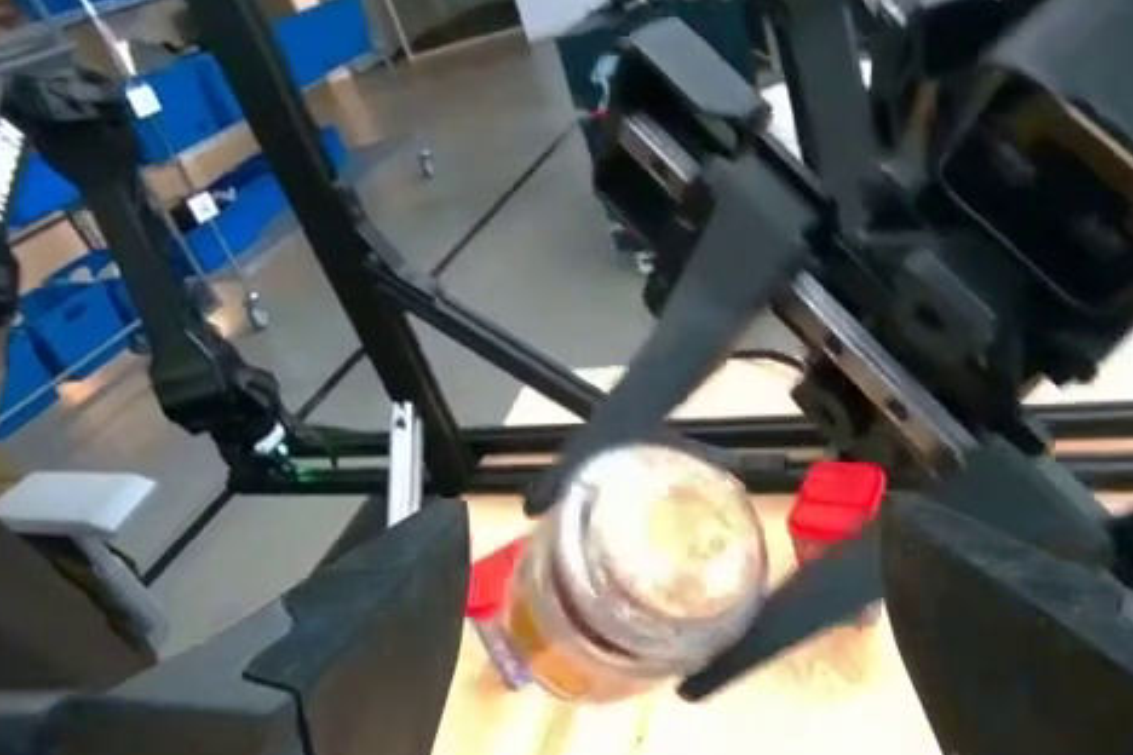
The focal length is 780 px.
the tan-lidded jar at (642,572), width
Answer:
approximately 3.5 centimetres
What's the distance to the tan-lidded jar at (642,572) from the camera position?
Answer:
approximately 11.9 centimetres
